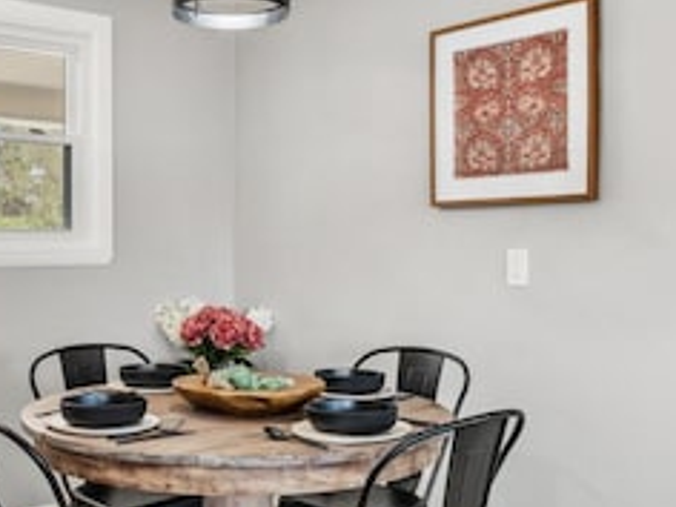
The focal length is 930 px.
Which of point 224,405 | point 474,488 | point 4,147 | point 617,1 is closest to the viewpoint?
point 474,488

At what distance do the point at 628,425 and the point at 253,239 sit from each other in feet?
6.60

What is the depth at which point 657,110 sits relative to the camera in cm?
302

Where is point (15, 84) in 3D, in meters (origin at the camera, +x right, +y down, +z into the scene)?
(-1.39, -0.72, 3.89)

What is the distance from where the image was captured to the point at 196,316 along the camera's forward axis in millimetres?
2416

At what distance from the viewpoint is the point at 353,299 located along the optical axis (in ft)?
13.0

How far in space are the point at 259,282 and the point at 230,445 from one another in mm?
2386

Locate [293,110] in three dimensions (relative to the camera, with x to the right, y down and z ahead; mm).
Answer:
(-214, -647, 4260)

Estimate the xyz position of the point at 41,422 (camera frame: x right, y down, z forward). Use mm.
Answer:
(-731, 416, 2211)

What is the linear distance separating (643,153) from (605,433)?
2.96 ft

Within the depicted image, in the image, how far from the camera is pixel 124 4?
4.16 meters

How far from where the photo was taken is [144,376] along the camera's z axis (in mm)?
2775

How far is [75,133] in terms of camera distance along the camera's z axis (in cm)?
405

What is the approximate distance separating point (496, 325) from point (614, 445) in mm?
585

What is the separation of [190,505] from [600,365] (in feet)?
4.60

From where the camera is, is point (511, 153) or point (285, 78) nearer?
point (511, 153)

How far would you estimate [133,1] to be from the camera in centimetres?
419

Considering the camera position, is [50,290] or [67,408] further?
[50,290]

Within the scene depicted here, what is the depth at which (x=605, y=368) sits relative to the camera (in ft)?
10.2

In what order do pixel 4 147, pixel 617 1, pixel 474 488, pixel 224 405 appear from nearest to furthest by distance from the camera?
1. pixel 474 488
2. pixel 224 405
3. pixel 617 1
4. pixel 4 147

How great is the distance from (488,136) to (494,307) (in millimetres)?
616

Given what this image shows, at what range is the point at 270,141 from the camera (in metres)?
4.37
